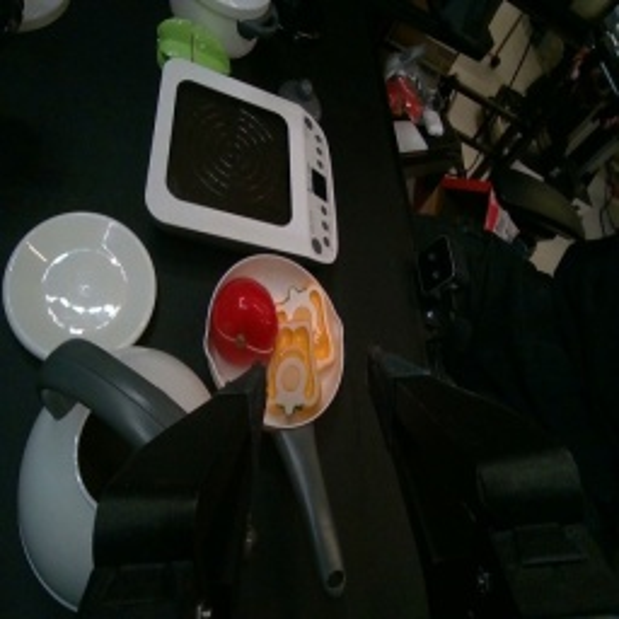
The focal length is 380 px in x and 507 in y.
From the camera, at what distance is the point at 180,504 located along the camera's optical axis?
0.231 feet

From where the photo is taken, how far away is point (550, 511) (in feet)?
0.234

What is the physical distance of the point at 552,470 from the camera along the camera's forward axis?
7.2 cm

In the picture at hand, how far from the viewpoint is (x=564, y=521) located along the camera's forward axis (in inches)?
2.82

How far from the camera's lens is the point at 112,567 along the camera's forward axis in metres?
0.069

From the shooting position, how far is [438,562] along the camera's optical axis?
0.329 ft

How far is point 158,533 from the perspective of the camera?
69 millimetres

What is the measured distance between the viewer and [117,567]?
0.069 m

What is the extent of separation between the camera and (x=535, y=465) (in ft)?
0.239

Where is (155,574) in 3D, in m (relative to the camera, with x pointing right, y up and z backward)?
(-0.028, -0.036, -0.069)
